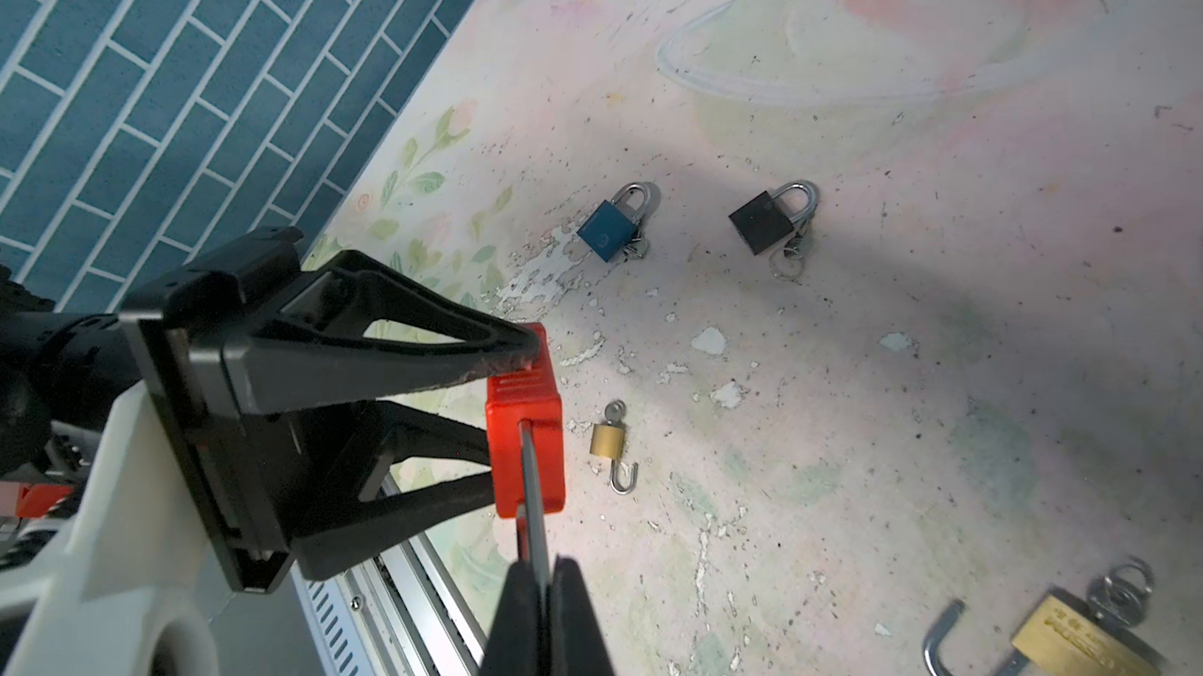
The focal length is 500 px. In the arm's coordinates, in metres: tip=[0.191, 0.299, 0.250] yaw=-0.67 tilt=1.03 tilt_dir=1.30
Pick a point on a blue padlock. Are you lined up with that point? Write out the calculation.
Blue padlock: pixel (611, 227)
Where the gripper would land, going straight down: (762, 564)
Error right in the picture ≈ -0.066 m
Error up in the picture ≈ 0.220 m
Picture right, in the arm's axes = (cos(yaw), sin(yaw)) = (cos(-0.67), sin(-0.67)) = (0.784, -0.621)
Picture up, in the arm's axes = (-sin(yaw), cos(yaw)) = (0.621, 0.784)
Move = error right × picture right + error up × picture up = -0.066 × (0.784, -0.621) + 0.220 × (0.621, 0.784) = (0.085, 0.213) m
New position = tip + move = (0.191, 0.299) + (0.085, 0.213) = (0.276, 0.512) m
Distance to move = √(0.085² + 0.213²) = 0.229 m
Lined up (within 0.02 m)? 0.229 ≥ 0.02, so no
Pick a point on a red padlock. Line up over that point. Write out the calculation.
Red padlock: pixel (523, 399)
Where the gripper would land, going straight down: (762, 564)
Error right in the picture ≈ -0.016 m
Error up in the picture ≈ 0.041 m
Picture right, in the arm's axes = (cos(yaw), sin(yaw)) = (cos(-0.67), sin(-0.67)) = (0.784, -0.621)
Picture up, in the arm's axes = (-sin(yaw), cos(yaw)) = (0.621, 0.784)
Move = error right × picture right + error up × picture up = -0.016 × (0.784, -0.621) + 0.041 × (0.621, 0.784) = (0.013, 0.042) m
New position = tip + move = (0.191, 0.299) + (0.013, 0.042) = (0.204, 0.341) m
Distance to move = √(0.013² + 0.042²) = 0.044 m
Already lined up (within 0.02 m)? 0.044 ≥ 0.02, so no
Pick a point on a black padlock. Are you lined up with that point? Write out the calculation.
Black padlock: pixel (764, 223)
Where the gripper would land, going straight down: (762, 564)
Error right in the picture ≈ 0.038 m
Error up in the picture ≈ 0.188 m
Picture right, in the arm's axes = (cos(yaw), sin(yaw)) = (cos(-0.67), sin(-0.67)) = (0.784, -0.621)
Picture up, in the arm's axes = (-sin(yaw), cos(yaw)) = (0.621, 0.784)
Move = error right × picture right + error up × picture up = 0.038 × (0.784, -0.621) + 0.188 × (0.621, 0.784) = (0.147, 0.124) m
New position = tip + move = (0.191, 0.299) + (0.147, 0.124) = (0.338, 0.423) m
Distance to move = √(0.147² + 0.124²) = 0.192 m
Lined up (within 0.02 m)? 0.192 ≥ 0.02, so no
